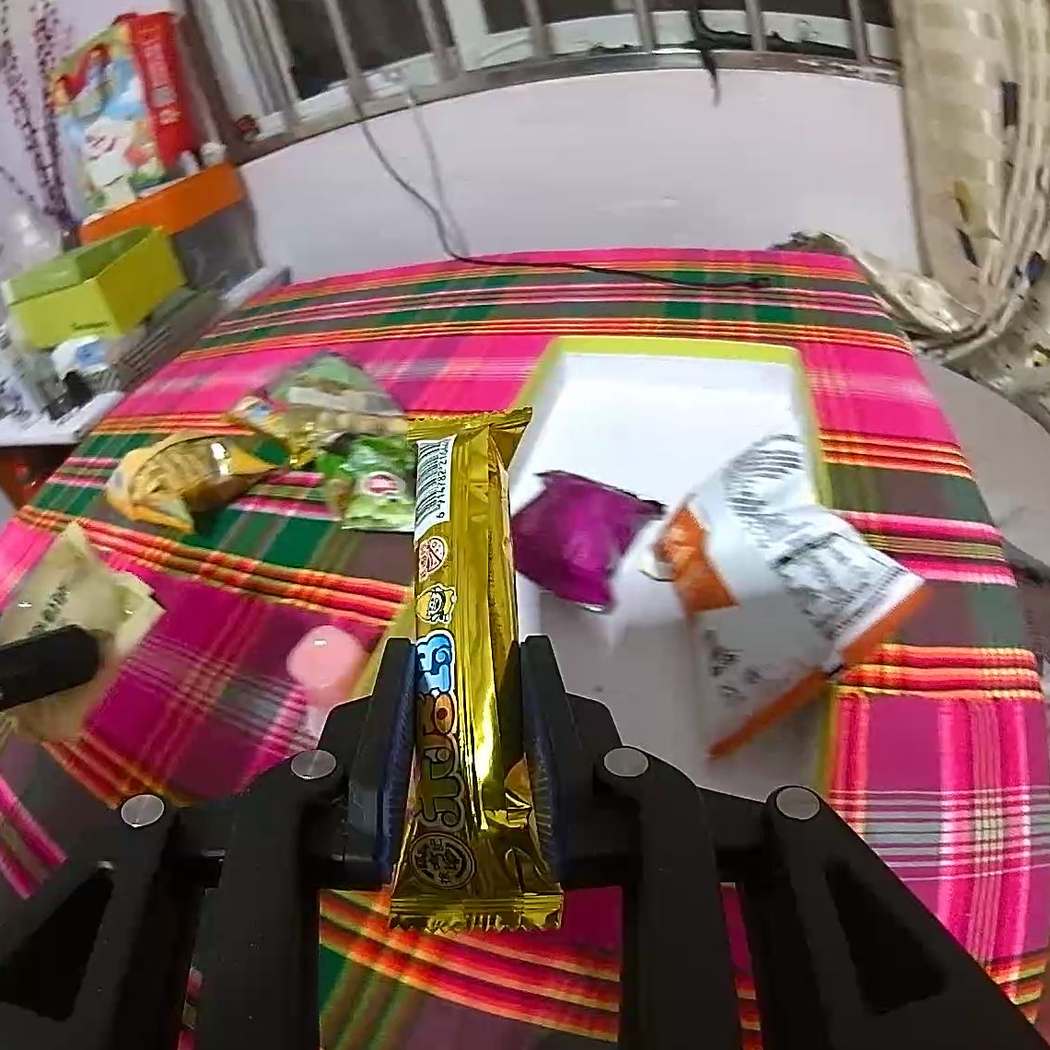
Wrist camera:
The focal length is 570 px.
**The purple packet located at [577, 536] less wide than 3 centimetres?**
nope

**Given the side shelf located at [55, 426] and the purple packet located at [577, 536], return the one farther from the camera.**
The side shelf is more distant.

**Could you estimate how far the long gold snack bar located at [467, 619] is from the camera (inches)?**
Roughly 4.5 inches from the viewpoint.

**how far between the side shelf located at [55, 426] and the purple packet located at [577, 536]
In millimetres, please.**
I get 724 millimetres.

